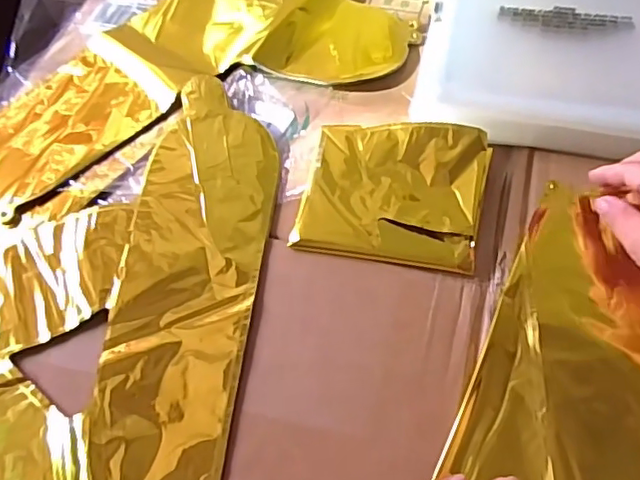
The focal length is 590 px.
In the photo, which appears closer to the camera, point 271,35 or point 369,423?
point 369,423

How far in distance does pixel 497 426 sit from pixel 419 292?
0.106m

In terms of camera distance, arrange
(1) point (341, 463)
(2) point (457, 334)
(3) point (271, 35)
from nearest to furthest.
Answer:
(1) point (341, 463) < (2) point (457, 334) < (3) point (271, 35)

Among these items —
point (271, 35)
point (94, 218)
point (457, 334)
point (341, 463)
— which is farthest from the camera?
point (271, 35)

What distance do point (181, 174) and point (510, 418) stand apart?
318mm

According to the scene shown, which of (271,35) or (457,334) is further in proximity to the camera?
(271,35)

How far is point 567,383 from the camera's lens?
0.379 meters

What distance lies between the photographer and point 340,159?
1.599 feet

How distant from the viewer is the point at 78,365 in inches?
16.76

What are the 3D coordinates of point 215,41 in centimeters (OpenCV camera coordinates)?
(-10.0, -19.1, 57.2)

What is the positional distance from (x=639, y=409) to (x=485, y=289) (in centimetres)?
12.5

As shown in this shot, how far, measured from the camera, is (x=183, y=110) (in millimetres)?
537

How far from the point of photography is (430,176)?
0.464 m

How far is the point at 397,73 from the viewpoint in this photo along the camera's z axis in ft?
1.815

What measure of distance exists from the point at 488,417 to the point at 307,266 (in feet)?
0.545

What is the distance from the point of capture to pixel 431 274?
0.429 metres

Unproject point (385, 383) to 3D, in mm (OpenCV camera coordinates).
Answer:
(44, 97, 394)

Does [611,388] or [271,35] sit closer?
[611,388]

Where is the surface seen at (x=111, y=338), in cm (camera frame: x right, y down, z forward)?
(-15.0, 7.1, 43.3)

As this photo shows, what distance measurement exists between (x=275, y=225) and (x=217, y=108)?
0.134 m

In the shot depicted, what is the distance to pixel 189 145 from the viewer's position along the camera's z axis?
510 millimetres

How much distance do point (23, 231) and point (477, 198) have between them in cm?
36.8

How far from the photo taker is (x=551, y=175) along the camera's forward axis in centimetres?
46.9
